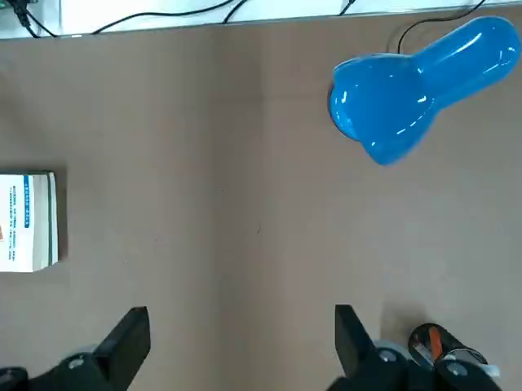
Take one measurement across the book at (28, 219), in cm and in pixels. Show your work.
Physical span ≈ 16.8 cm
Edge pixels: (28, 173), (28, 271)
Span in the image = 271 − 173 = 98 px
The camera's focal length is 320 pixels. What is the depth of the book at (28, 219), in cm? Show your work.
Distance from the camera = focal length × physical span / span in the image = 320 × 16.8 / 98 = 54.9 cm
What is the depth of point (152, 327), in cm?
59.4
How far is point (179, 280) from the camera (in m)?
0.59
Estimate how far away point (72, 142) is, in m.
0.58
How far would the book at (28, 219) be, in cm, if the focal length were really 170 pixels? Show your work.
Distance from the camera = focal length × physical span / span in the image = 170 × 16.8 / 98 = 29.1 cm
